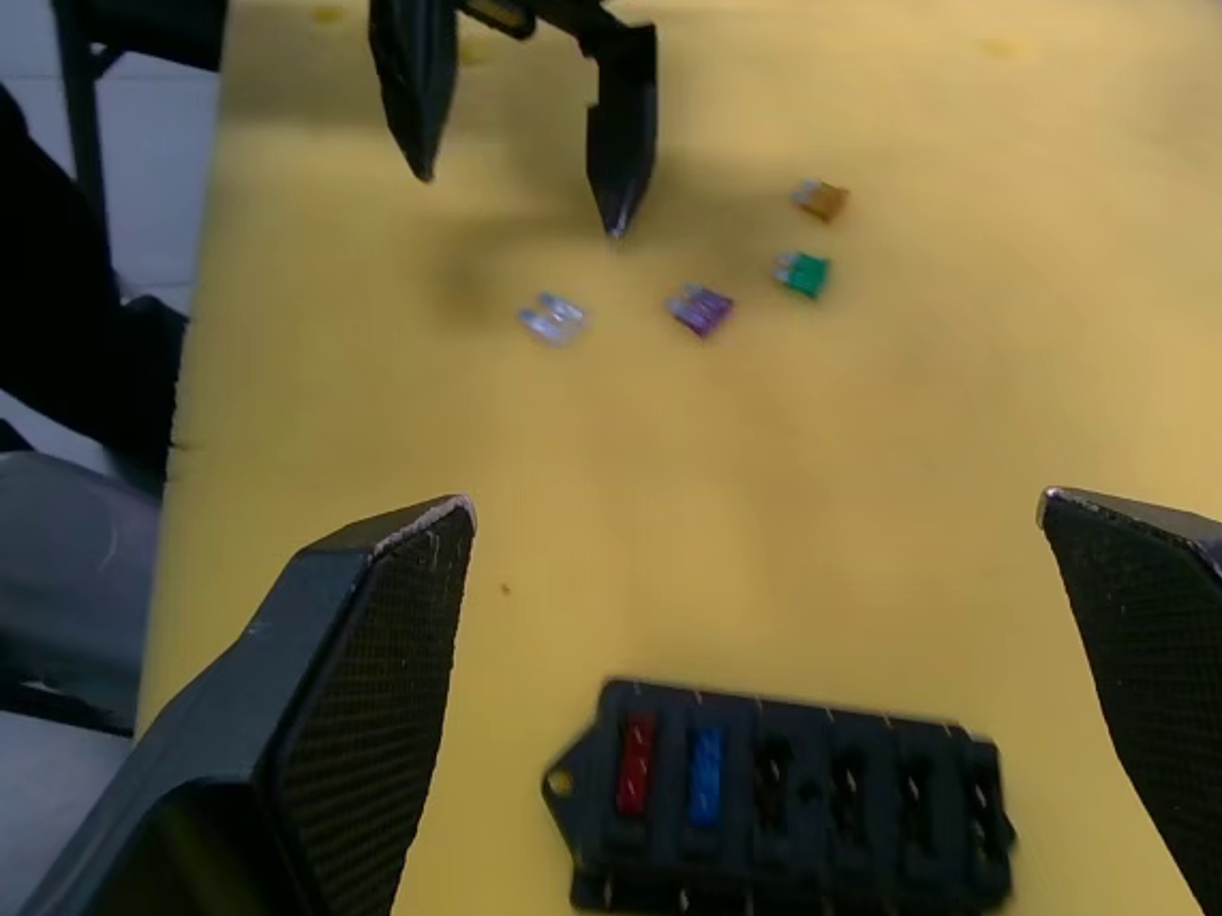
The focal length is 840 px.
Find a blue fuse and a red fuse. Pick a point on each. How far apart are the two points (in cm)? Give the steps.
Blue fuse: at (707, 756), depth ≈ 17.8 cm
Red fuse: at (638, 735), depth ≈ 18.0 cm
Gap in the image plane ≈ 1.5 cm
Depth gap = 18.0 - 17.8 = 0.2 cm
Straight-line distance = sqrt(gap in the image plane^2 + depth gap^2) = sqrt(1.5^2 + 0.2^2) = 1.5 cm
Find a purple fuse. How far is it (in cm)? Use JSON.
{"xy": [700, 307], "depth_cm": 28.1}
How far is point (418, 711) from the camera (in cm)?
8.2
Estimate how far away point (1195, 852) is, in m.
0.07
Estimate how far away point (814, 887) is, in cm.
16.9
